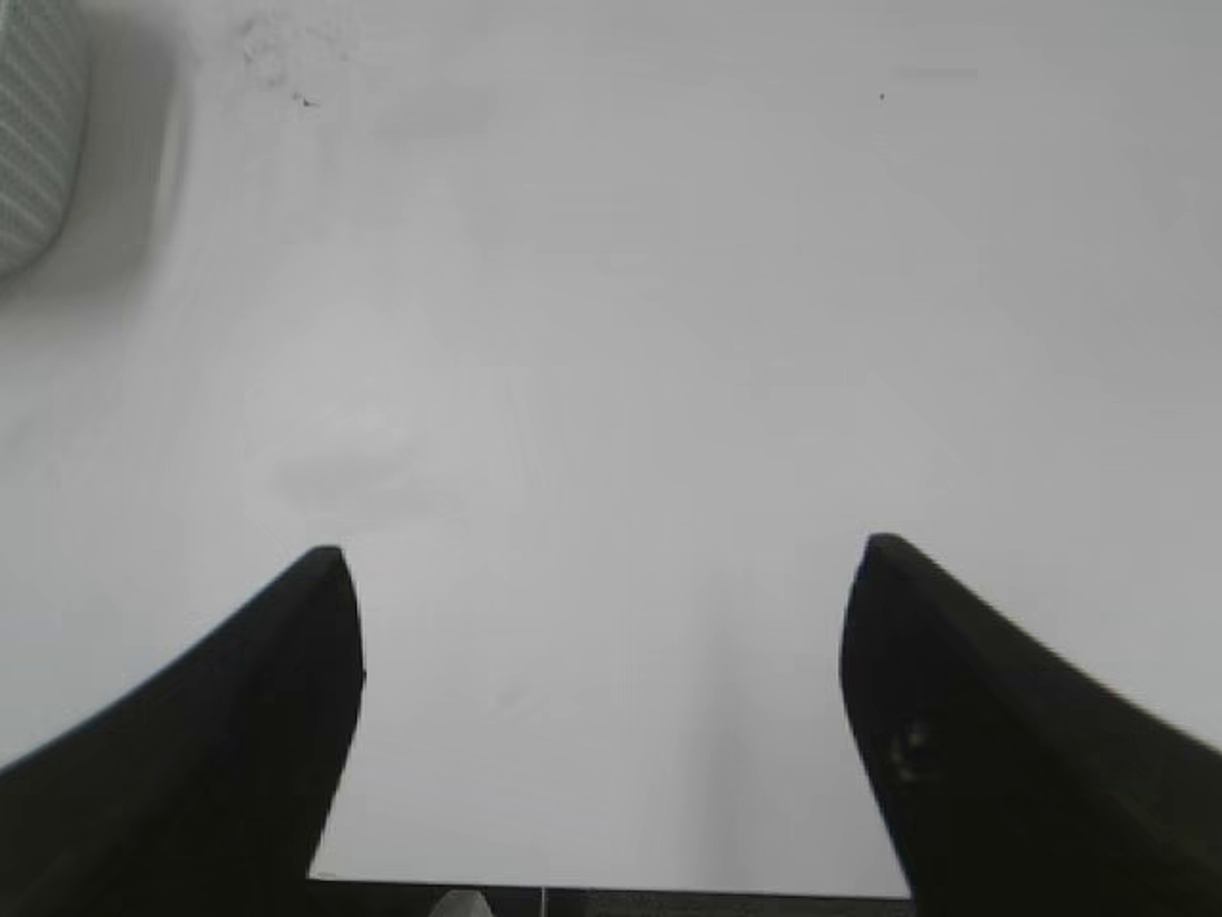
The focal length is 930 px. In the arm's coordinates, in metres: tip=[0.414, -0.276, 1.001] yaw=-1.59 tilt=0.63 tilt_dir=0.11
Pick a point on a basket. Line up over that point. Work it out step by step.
Basket: at (29, 134)
Going straight down, the gripper lands at: (650, 612)
Gap right in the picture ≈ -0.219 m
Gap up in the picture ≈ 0.170 m
Picture right, in the arm's axes = (cos(yaw), sin(yaw)) = (cos(-1.59), sin(-1.59)) = (-0.019, -1.000)
Picture up, in the arm's axes = (-sin(yaw), cos(yaw)) = (1.000, -0.019)
Move = gap right × picture right + gap up × picture up = -0.219 × (-0.019, -1.000) + 0.170 × (1.000, -0.019) = (0.174, 0.216) m
Target = tip + move = (0.414, -0.276) + (0.174, 0.216) = (0.588, -0.060) m
Length of the move = √(0.174² + 0.216²) = 0.277 m
Lined up before moving (within 0.02 m)? 0.277 ≥ 0.02, so no
